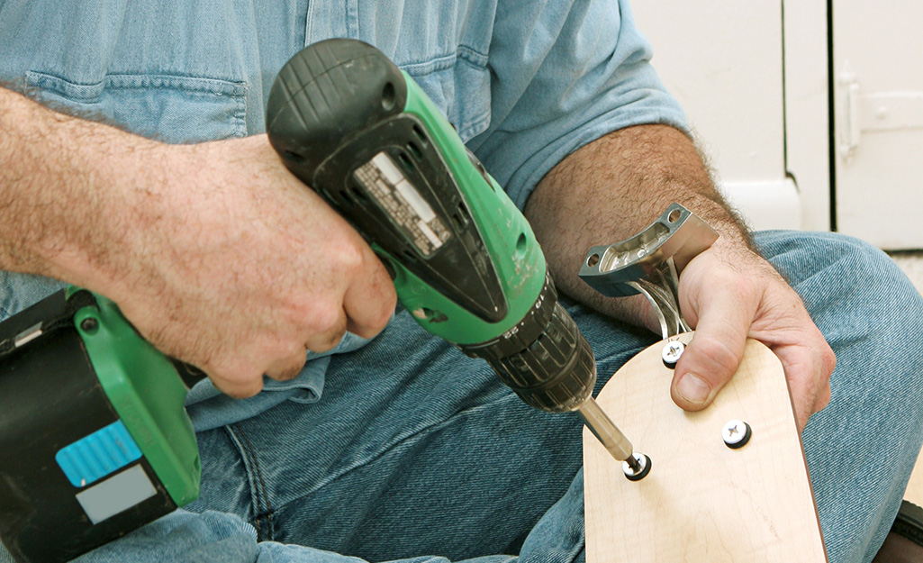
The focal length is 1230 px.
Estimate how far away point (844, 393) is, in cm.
63.2
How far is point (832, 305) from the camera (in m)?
0.666
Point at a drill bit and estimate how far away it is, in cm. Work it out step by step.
Location: (607, 433)
Opposite edges: (583, 403), (639, 471)
Apparent size = sqrt((639 - 583)**2 + (471 - 403)**2) = 88 px
Actual size ~ 4.1 cm
Distance from the camera = focal length * actual size / apparent size = 1230 * 4.1 / 88 = 57.3 cm
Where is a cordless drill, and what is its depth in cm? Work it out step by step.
Location: (432, 223)
Opposite edges: (295, 58), (635, 467)
Apparent size = sqrt((635 - 295)**2 + (467 - 58)**2) = 532 px
Actual size ~ 21.4 cm
Distance from the camera = focal length * actual size / apparent size = 1230 * 21.4 / 532 = 49.5 cm
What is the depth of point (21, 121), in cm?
50.5
